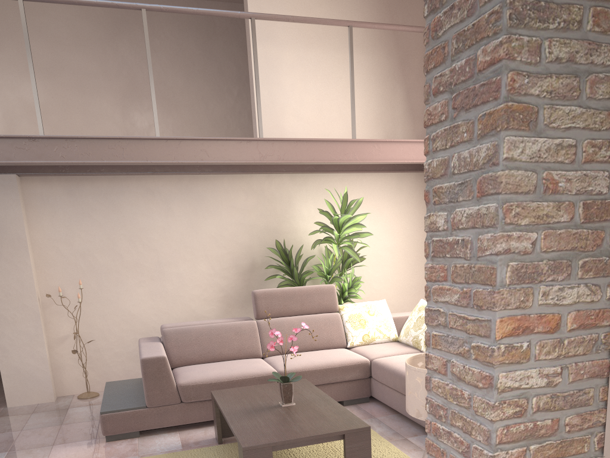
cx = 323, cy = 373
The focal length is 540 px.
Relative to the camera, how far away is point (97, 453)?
12.1ft

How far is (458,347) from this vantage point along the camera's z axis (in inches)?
65.9

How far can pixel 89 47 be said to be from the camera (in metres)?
6.28

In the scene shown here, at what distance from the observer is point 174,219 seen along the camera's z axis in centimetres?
527

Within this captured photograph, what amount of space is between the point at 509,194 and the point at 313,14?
5.08 meters

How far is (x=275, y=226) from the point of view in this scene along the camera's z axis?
560cm

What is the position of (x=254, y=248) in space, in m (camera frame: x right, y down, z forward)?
(-0.72, -1.29, 5.58)

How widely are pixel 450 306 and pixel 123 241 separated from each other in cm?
429

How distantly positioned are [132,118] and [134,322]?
2915 millimetres

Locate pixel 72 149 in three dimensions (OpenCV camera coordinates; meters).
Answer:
(-1.97, -1.77, 4.26)

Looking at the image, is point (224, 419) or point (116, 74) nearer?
point (224, 419)

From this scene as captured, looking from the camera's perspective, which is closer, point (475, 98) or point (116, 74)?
point (475, 98)

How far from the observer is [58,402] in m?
5.06

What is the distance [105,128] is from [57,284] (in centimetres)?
256

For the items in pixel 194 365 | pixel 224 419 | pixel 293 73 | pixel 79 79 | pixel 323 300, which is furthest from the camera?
pixel 79 79

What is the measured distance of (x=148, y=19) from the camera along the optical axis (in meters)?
6.42

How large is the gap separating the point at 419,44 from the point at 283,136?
184 cm

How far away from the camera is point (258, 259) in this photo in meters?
5.61

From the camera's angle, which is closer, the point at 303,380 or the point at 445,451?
the point at 445,451

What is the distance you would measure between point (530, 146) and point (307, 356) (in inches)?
129

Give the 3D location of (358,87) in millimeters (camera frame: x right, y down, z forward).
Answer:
(368, -3006, 5681)

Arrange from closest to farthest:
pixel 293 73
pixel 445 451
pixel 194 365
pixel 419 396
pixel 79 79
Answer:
pixel 445 451, pixel 419 396, pixel 194 365, pixel 293 73, pixel 79 79

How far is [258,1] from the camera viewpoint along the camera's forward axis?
5.20 metres
